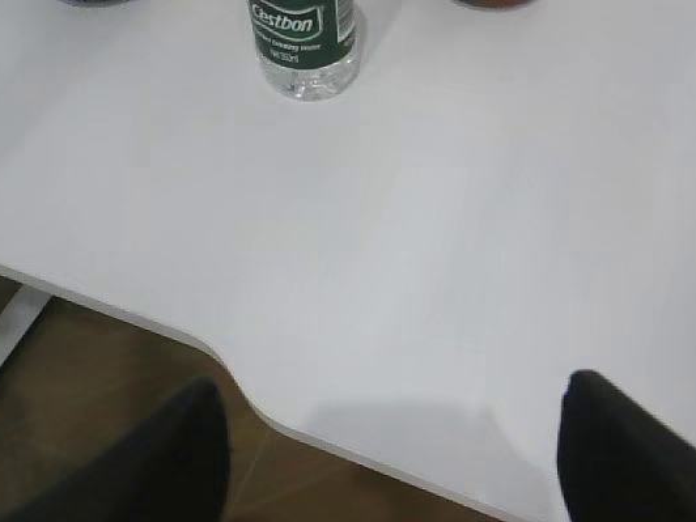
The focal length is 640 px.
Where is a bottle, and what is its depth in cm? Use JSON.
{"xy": [304, 39], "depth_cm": 32.2}
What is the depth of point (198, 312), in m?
0.295
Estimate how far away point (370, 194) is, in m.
0.327
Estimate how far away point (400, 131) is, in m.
0.345
